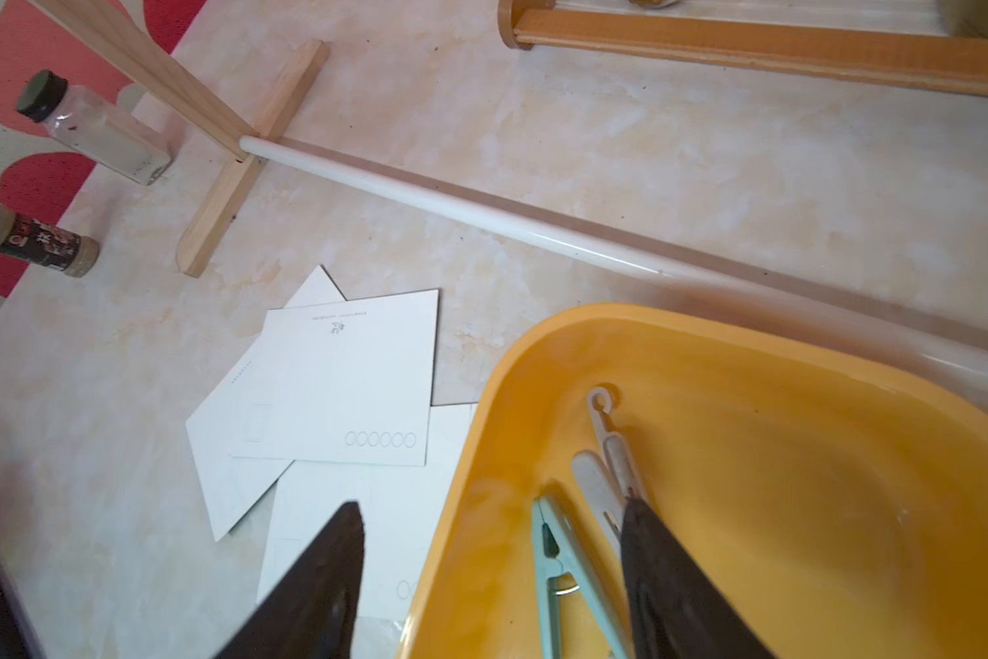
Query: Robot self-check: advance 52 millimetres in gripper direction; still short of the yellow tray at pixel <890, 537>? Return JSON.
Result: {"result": false}
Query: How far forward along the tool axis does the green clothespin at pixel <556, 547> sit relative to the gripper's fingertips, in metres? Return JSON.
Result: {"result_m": 0.061}
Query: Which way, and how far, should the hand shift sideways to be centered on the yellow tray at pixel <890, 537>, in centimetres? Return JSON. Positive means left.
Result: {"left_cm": -14.3}
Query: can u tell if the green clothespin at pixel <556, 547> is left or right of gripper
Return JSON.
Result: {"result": "right"}
